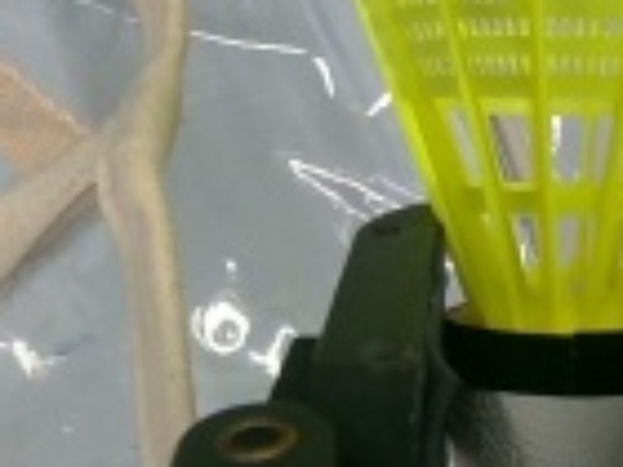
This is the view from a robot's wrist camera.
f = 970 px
- How far is the surface at (37, 362) from me, looking through this camera?
- Around 11.9 inches.
- How far is the shuttlecock at pixel (585, 33) from me, looking through this camera?
- Around 3.1 inches.
- How far is the surface at (611, 415) from me, looking through this camera?
- Around 3.4 inches.
- How far is the surface at (371, 184) from me, looking through this camera?
- Around 12.9 inches.
